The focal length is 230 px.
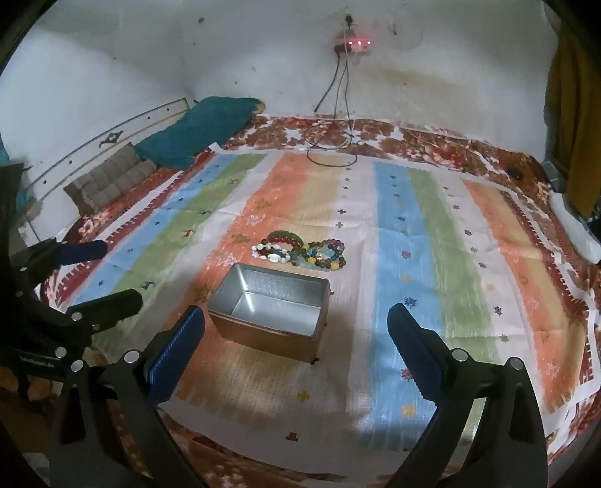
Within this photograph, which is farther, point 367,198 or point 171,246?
point 367,198

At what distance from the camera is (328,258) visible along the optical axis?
414 mm

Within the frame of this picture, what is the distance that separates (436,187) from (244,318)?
2.125 feet

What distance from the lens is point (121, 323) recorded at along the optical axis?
29.5cm

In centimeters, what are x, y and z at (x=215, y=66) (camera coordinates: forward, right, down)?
(93.1, -46.7, -99.5)

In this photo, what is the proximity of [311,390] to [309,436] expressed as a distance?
0.060 m

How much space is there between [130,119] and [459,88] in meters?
1.563

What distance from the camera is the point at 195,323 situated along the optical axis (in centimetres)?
9.6

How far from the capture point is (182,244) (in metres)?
0.454

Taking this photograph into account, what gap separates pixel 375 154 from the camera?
0.791 metres

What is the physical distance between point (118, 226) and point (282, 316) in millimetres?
546

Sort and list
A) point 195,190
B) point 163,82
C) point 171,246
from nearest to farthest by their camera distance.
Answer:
1. point 171,246
2. point 195,190
3. point 163,82

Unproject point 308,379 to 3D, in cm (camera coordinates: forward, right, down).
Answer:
(25.2, 1.1, 16.6)

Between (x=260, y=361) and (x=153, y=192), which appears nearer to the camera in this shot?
(x=260, y=361)

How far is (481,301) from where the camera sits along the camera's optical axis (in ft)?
1.024

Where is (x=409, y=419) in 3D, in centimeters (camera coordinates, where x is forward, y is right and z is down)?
(19.3, 13.0, 20.6)

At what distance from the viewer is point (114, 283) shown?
36.1cm

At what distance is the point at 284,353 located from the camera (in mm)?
271

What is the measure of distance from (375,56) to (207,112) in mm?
820

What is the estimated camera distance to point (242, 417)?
0.207 meters

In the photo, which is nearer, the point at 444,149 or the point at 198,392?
the point at 198,392

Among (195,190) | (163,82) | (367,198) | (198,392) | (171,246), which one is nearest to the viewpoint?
(198,392)

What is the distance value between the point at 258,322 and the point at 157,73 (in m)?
1.365
